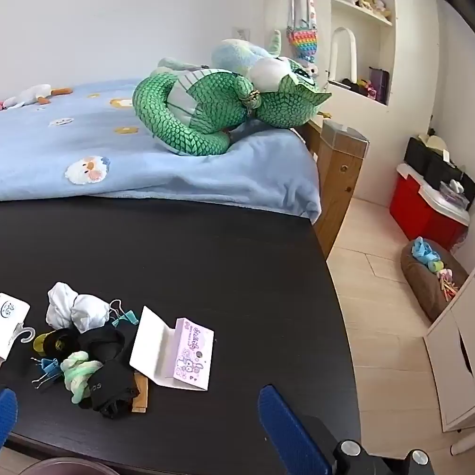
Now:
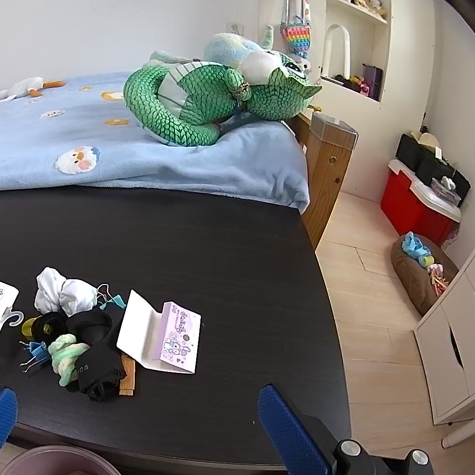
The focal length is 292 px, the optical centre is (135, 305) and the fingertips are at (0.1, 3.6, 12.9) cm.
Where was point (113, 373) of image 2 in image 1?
[126, 391]
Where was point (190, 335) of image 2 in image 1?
[203, 352]
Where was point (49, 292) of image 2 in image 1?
[61, 307]
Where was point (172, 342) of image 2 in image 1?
[185, 360]
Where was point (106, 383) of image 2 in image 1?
[119, 401]
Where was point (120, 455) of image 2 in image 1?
[132, 472]
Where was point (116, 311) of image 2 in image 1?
[129, 328]
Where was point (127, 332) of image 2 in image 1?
[140, 349]
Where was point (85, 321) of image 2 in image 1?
[97, 338]
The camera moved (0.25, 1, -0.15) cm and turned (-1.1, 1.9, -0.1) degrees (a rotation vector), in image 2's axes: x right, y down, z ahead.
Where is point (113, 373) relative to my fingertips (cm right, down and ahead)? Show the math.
Same point in image 1: (126, 391)
Lens distortion: too large to triangulate
Depth by eye ≈ 22.3 cm
Right of the camera = (x - centre x) · depth / focal length = (113 - 135) · 22.3 / 292 = -1.7 cm
Down from the camera = (y - centre y) · depth / focal length = (373 - 305) · 22.3 / 292 = 5.2 cm
From the fingertips = (right, down, depth) - fingertips = (-1.7, 5.2, 22.3) - (0.1, 3.6, 12.9) = (-1.8, 1.6, 9.4) cm
Between the fingers? no
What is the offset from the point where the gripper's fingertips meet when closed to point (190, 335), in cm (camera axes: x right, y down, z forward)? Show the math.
Same point in image 1: (203, 352)
Lens distortion: too large to triangulate
Depth by eye ≈ 26.6 cm
Right of the camera = (x - centre x) · depth / focal length = (190 - 135) · 26.6 / 292 = 5.0 cm
Down from the camera = (y - centre y) · depth / focal length = (335 - 305) · 26.6 / 292 = 2.7 cm
From the fingertips = (right, down, depth) - fingertips = (5.0, 2.7, 26.6) - (0.1, 3.6, 12.9) = (4.9, -0.9, 13.7) cm
Between the fingers? no
